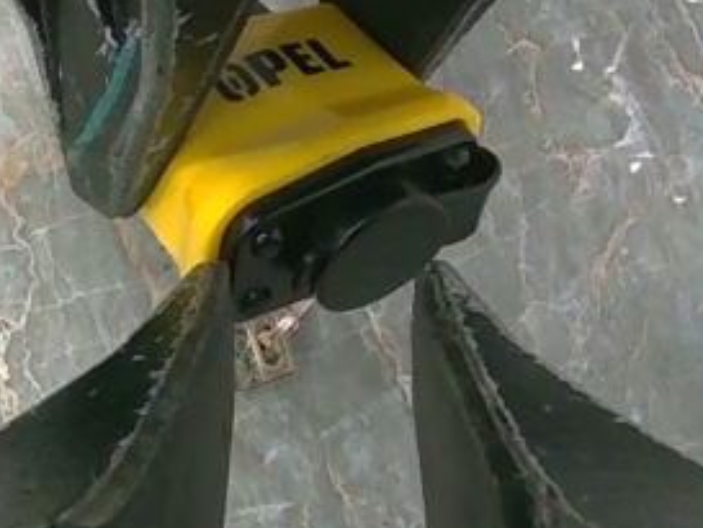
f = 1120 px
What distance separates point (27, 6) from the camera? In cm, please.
14.8 cm
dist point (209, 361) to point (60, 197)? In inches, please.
6.0 in
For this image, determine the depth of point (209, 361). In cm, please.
11.6 cm
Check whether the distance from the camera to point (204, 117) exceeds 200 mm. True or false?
False
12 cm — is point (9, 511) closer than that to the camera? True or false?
True
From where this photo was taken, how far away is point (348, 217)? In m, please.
0.151 m
